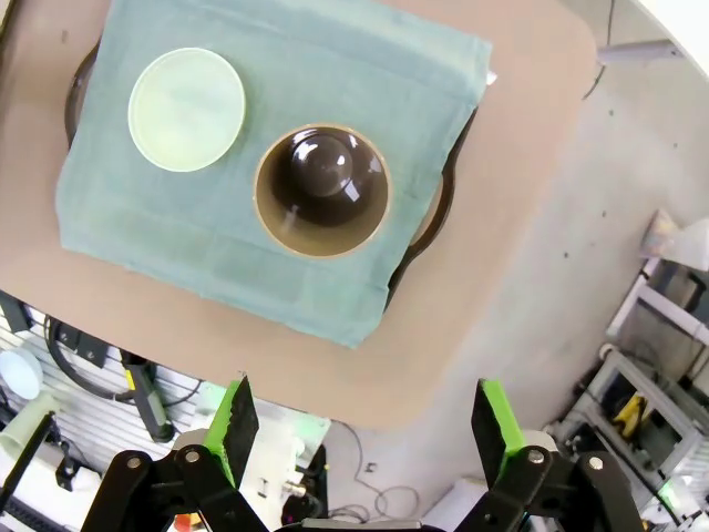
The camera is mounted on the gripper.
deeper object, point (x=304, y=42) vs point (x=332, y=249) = Point (x=304, y=42).
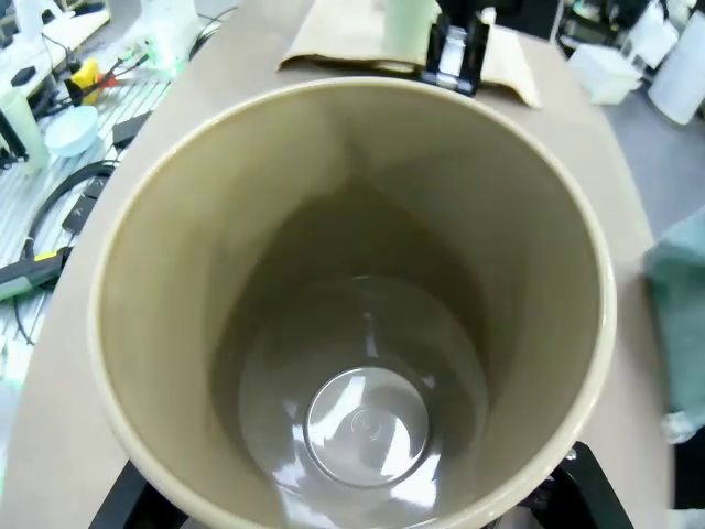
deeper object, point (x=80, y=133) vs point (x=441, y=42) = Point (x=80, y=133).
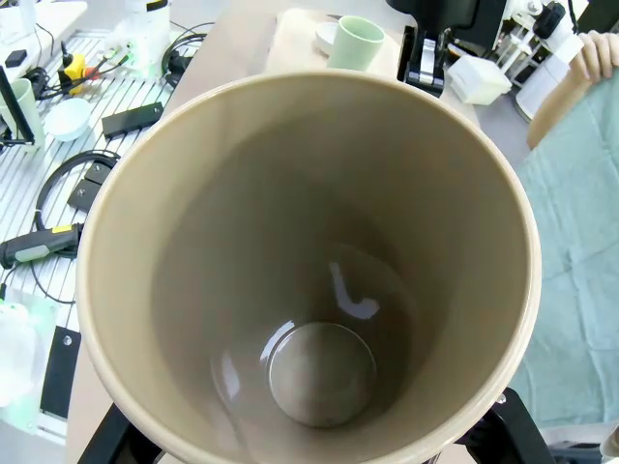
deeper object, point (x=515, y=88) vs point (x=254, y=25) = Point (x=515, y=88).
